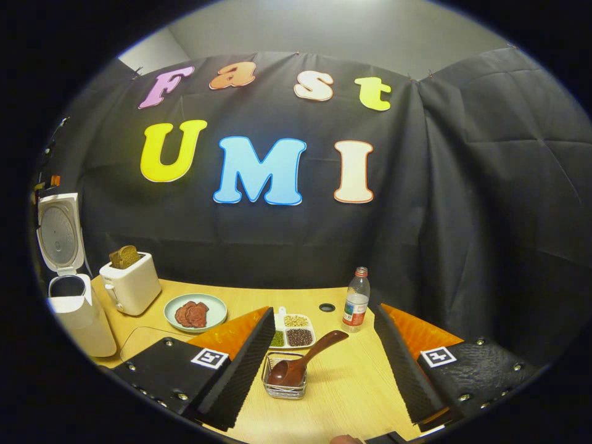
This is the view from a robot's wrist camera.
the depth at pixel (252, 195)? In mm, please.
720 mm
camera to pixel (488, 257) longer than camera to pixel (277, 270)? Reply YES or NO.
NO
Can you estimate how far pixel (244, 347) is from pixel (488, 257)? In mm, please.
745 mm
So which is further, pixel (456, 281) or pixel (233, 143)?
Pixel (233, 143)
Between pixel (244, 347) and pixel (320, 263), which is further from where the shot was taken?
Pixel (320, 263)
Tell me the distance between pixel (456, 281) and pixel (320, 263). In mm, please.
537 mm
What is the Euclidean distance between pixel (252, 195) and pixel (277, 270)? In mm, please.
340 mm
